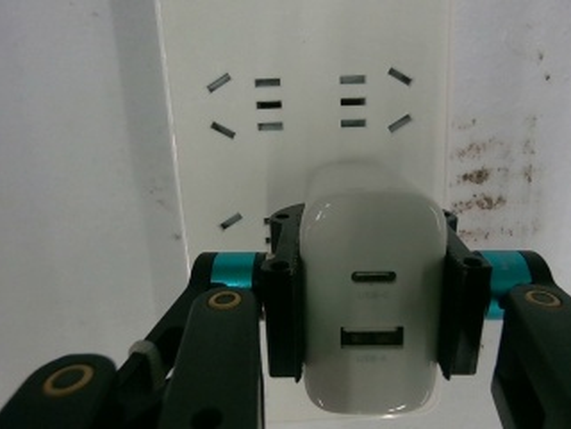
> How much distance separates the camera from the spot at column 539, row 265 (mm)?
80mm from the camera.
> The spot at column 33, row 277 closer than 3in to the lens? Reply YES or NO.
NO
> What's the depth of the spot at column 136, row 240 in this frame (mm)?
158mm from the camera.
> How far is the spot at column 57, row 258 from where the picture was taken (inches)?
Approximately 6.3in.
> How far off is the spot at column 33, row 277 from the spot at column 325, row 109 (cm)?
About 13.5cm.
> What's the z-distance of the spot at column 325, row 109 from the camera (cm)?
It's 11.6cm away.
